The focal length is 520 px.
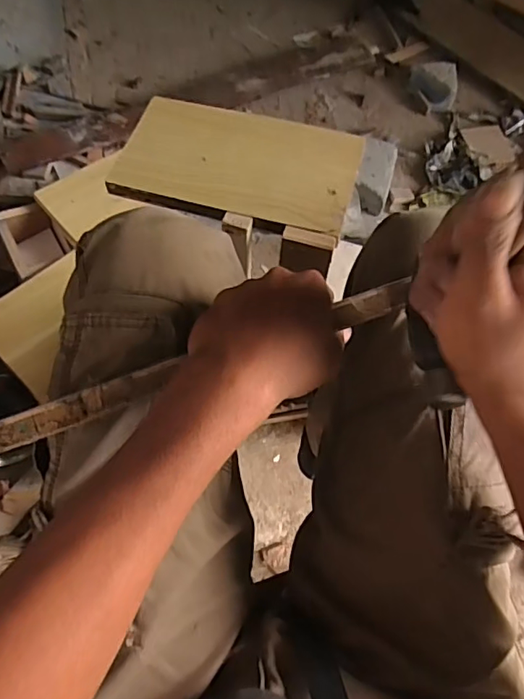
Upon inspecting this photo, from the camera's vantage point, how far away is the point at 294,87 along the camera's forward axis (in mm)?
1481

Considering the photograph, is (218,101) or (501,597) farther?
(218,101)

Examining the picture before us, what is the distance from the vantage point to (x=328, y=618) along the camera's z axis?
380 mm

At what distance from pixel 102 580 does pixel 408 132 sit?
1463mm

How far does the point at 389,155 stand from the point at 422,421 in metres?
1.114

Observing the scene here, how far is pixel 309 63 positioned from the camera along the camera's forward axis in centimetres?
151.2

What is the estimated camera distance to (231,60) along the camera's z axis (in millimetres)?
1524

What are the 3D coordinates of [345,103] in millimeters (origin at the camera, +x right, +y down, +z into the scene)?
(237, -698, 1475)

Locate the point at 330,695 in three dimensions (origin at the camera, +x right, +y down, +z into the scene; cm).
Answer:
(4.3, 21.6, 32.5)

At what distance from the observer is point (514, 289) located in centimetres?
25.2

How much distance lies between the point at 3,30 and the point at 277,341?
178.0 centimetres

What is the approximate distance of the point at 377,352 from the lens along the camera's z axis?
402mm

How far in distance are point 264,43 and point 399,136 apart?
52.3cm

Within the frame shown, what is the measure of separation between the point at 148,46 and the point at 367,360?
1.534 meters

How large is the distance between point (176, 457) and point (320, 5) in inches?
72.76

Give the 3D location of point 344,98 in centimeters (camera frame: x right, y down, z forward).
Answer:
(23.4, -71.6, 148.2)

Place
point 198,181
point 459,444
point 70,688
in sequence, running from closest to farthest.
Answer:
point 70,688, point 459,444, point 198,181

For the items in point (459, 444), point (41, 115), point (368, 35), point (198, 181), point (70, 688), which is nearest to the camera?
point (70, 688)

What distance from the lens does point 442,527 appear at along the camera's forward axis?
355 mm

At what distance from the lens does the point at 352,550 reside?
0.385 meters

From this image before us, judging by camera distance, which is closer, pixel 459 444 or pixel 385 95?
pixel 459 444

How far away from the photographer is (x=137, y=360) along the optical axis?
1.151 ft

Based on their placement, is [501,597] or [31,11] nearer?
[501,597]
